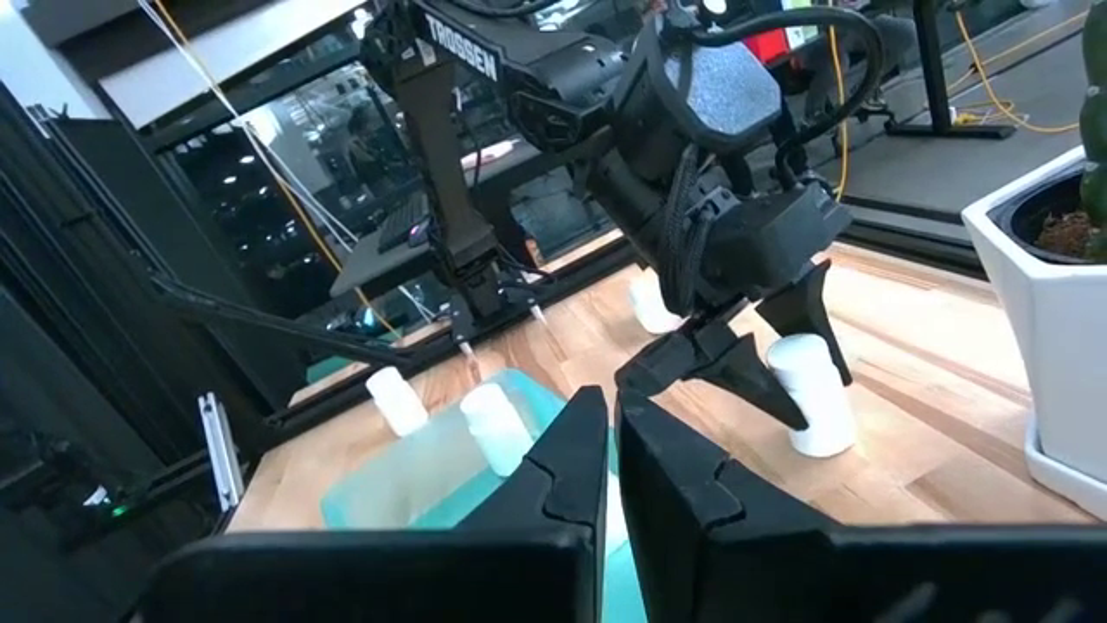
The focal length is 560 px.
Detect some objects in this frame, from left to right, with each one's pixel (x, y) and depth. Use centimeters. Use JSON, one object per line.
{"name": "teal translucent tray", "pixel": [429, 478], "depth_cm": 48.3}
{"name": "white plant pot", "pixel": [1057, 315], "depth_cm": 20.6}

